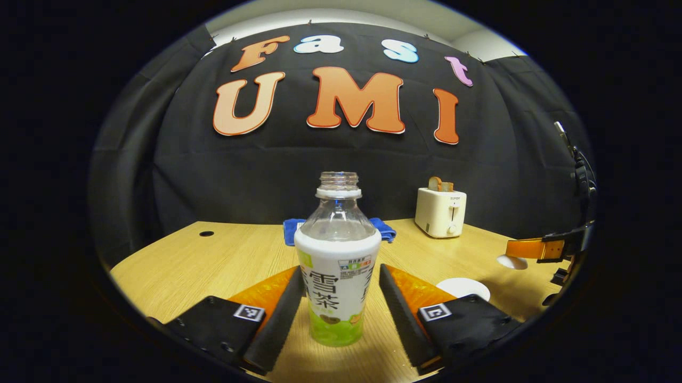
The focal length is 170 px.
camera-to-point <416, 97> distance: 57.4 centimeters
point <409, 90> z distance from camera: 56.5 centimeters
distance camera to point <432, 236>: 48.8 centimeters
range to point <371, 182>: 61.7 centimeters
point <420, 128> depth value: 59.9 centimeters
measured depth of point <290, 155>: 55.7 centimeters
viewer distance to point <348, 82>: 53.0 centimeters
